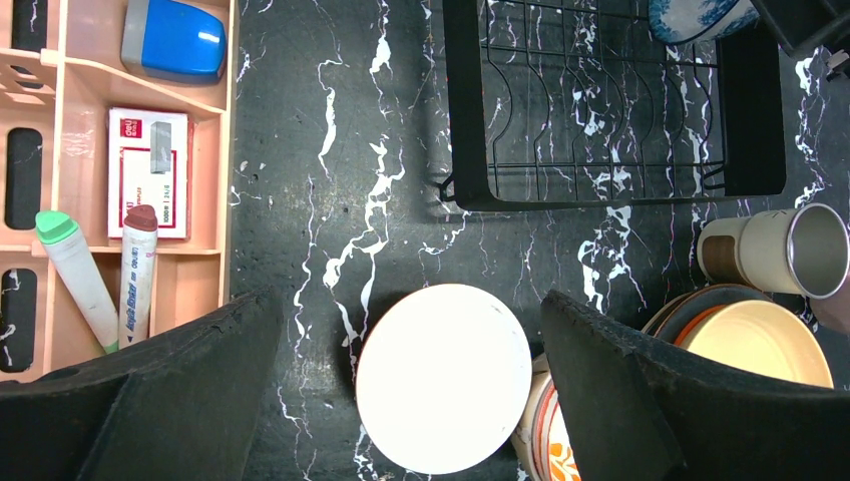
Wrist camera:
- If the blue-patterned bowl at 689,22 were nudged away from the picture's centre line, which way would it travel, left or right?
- Right
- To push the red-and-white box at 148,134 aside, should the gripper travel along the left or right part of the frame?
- Left
